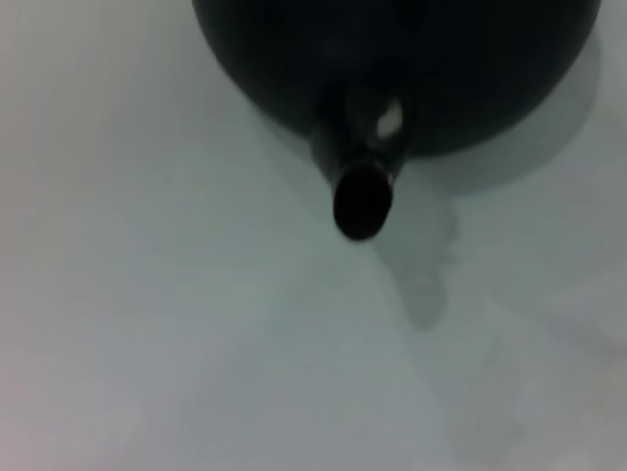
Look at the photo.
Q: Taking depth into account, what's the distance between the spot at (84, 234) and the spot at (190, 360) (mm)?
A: It's about 55 mm.
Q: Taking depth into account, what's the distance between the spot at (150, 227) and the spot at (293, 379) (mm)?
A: It's about 69 mm.
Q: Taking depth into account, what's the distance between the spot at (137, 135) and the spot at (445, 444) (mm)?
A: It's about 146 mm.
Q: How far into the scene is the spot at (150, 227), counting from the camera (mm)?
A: 266 mm from the camera.
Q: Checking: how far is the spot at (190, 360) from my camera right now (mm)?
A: About 252 mm.
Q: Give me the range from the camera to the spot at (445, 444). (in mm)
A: Its depth is about 248 mm.
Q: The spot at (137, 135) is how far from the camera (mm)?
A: I'd estimate 277 mm.
